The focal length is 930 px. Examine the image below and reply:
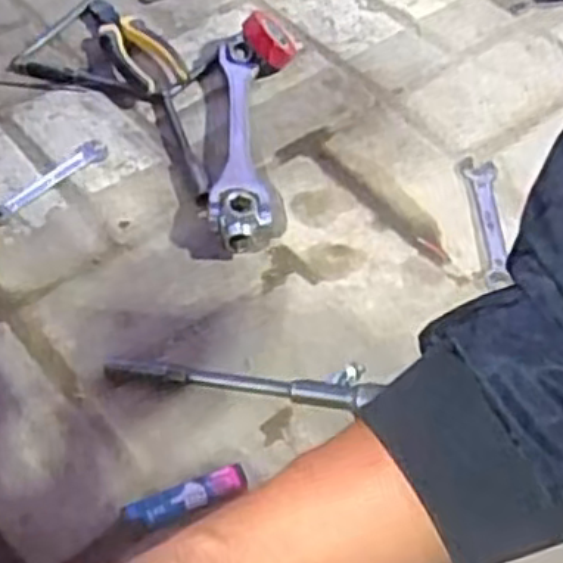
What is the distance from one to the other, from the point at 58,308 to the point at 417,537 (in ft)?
1.262

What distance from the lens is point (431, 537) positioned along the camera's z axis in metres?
0.366

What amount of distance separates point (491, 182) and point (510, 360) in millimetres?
438

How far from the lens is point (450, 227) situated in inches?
29.50

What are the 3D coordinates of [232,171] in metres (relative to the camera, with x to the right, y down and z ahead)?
(-0.040, -0.088, 0.739)

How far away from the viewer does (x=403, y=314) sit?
27.37 inches

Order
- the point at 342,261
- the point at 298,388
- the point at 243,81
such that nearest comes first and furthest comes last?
the point at 298,388
the point at 342,261
the point at 243,81

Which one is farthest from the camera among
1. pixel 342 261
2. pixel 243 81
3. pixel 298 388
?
pixel 243 81

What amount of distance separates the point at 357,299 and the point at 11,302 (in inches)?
10.17

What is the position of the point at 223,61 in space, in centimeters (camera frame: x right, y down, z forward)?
(-5.3, -20.0, 83.0)

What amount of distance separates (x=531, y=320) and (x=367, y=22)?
0.586 meters

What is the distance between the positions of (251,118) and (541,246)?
0.457 metres

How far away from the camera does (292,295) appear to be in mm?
699

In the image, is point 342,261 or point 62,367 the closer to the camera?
point 62,367

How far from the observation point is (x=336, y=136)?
80.4cm

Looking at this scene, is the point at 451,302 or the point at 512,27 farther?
the point at 512,27

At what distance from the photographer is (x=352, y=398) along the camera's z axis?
0.638 m

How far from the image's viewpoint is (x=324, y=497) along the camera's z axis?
371mm

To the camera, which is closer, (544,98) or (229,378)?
(229,378)

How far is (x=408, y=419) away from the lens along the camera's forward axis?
0.407m

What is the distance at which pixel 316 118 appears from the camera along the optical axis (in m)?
0.812

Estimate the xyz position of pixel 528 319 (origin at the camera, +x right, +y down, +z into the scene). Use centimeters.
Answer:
(9.8, 1.5, 37.6)

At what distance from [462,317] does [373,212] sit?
367 millimetres
